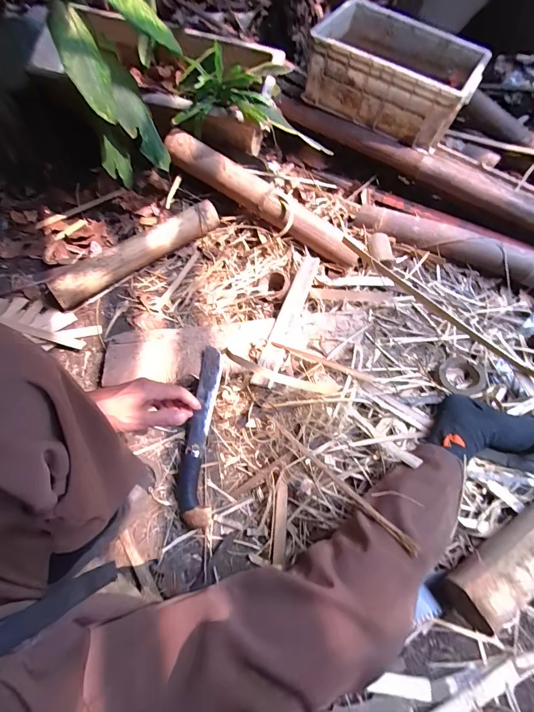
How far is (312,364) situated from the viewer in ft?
2.232

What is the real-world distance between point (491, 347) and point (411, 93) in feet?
2.031

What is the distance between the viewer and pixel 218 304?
0.794m

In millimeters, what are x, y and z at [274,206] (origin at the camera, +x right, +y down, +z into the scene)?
(18, -362, 815)

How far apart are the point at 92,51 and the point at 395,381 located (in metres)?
0.990

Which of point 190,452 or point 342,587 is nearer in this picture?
point 342,587

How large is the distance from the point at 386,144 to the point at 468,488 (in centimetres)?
82.3

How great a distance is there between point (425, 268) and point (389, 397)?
1.267 ft

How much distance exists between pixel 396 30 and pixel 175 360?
1050 mm

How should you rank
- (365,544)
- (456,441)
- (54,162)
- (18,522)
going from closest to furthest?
(18,522)
(365,544)
(456,441)
(54,162)

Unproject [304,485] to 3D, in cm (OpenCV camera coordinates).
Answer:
(6.9, 23.7, 61.8)

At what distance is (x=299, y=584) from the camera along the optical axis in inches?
15.61

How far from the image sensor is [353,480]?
2.043 feet

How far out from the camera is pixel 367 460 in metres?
0.608

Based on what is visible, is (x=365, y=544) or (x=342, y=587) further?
(x=365, y=544)

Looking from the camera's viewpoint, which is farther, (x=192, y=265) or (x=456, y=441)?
(x=192, y=265)

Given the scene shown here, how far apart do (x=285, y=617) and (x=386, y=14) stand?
4.267 ft

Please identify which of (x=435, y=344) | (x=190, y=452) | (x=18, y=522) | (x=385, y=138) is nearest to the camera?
(x=18, y=522)

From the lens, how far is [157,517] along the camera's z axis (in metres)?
0.613

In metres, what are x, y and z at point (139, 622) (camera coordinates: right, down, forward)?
(-0.146, 0.306, 0.387)

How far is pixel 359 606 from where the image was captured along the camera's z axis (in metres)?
0.368

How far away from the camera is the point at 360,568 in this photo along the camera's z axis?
40.0 cm

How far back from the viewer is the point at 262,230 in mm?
872
